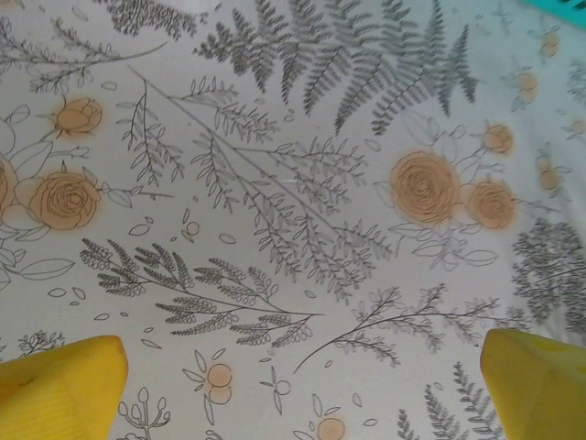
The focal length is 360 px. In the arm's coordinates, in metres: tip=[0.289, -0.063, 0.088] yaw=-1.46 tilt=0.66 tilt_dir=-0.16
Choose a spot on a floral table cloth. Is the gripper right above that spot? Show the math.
Floral table cloth: at (298, 196)
Where the gripper would land: (269, 323)
Offset right in the picture ≈ 0.015 m
Offset up in the picture ≈ 0.060 m
Picture right, in the arm's axes = (cos(yaw), sin(yaw)) = (cos(-1.46), sin(-1.46)) = (0.111, -0.994)
Picture up, in the arm's axes = (-sin(yaw), cos(yaw)) = (0.994, 0.111)
Move = offset right × picture right + offset up × picture up = 0.015 × (0.111, -0.994) + 0.060 × (0.994, 0.111) = (0.061, -0.008) m
Goal = tip + move = (0.289, -0.063) + (0.061, -0.008) = (0.350, -0.071) m
Length of the move = √(0.061² + (-0.008)²) = 0.062 m
Lined up (within 0.02 m)? 0.062 ≥ 0.02, so no
